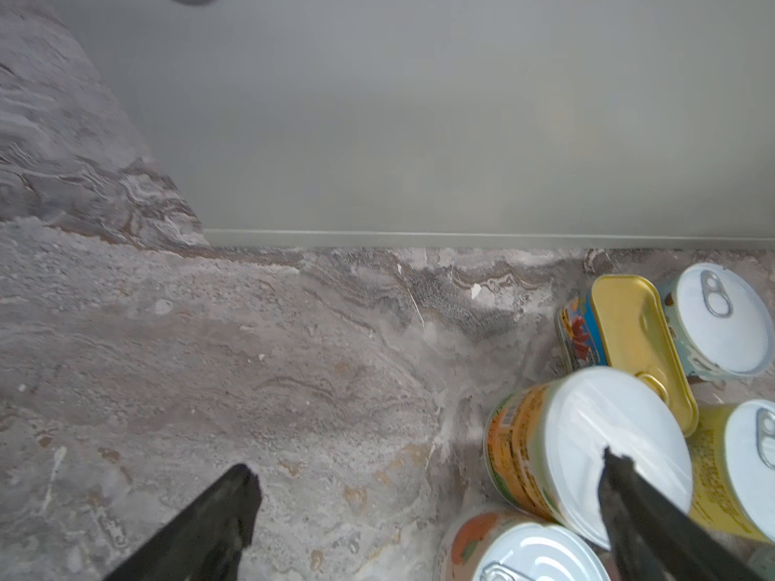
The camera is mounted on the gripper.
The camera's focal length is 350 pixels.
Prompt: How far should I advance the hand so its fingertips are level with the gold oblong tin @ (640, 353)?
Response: About 12.3 cm.

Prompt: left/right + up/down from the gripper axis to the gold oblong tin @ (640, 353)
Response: You'd move 14.5 cm to the right and 5.7 cm down.

